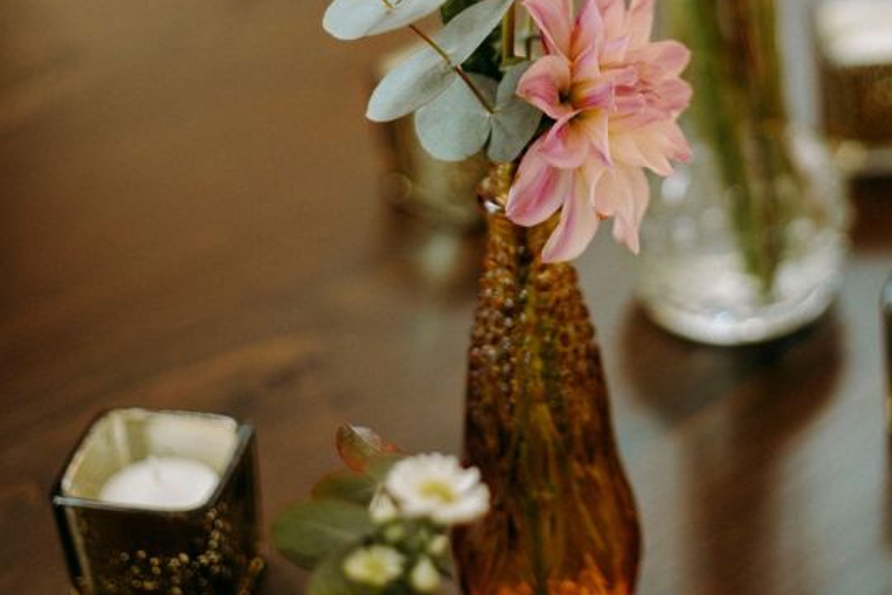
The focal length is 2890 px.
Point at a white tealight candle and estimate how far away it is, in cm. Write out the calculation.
Location: (161, 485)
Edges: (99, 490), (217, 480)
Size in pixels = sqrt((217 - 99)**2 + (490 - 480)**2) = 118 px
Actual size ~ 3.7 cm
Distance = focal length * actual size / size in pixels = 2890 * 3.7 / 118 = 90.6 cm
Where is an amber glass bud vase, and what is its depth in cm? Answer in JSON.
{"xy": [542, 448], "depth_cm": 84.3}
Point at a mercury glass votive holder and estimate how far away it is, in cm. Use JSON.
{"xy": [164, 531], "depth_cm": 86.8}
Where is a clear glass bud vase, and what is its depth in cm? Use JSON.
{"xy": [739, 119], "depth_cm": 98.8}
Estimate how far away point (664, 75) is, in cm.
76.6
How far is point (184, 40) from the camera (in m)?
1.221
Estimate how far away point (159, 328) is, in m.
1.032
